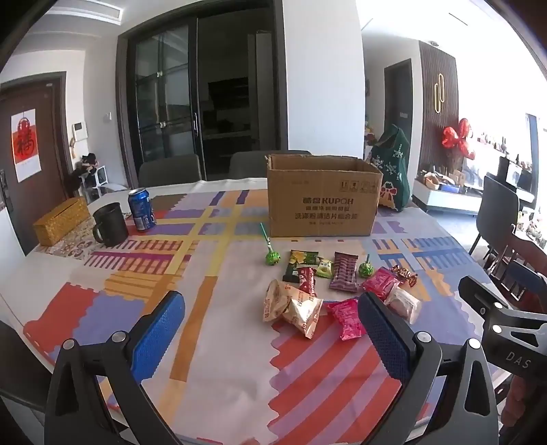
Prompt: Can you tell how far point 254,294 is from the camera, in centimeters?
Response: That's 31.5 cm.

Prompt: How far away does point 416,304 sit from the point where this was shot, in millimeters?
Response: I'd estimate 245 mm.

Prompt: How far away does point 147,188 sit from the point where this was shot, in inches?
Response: I'd say 35.3 in.

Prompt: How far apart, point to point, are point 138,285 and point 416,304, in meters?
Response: 0.468 m

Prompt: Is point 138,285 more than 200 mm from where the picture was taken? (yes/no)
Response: Yes

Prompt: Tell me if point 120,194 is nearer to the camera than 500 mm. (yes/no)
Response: No

